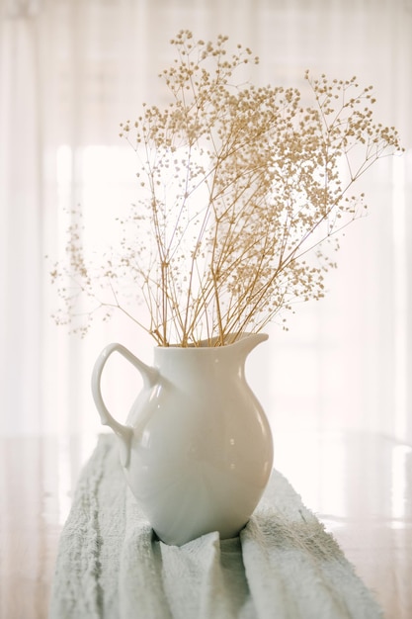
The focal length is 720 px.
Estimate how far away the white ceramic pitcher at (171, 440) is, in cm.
83.8
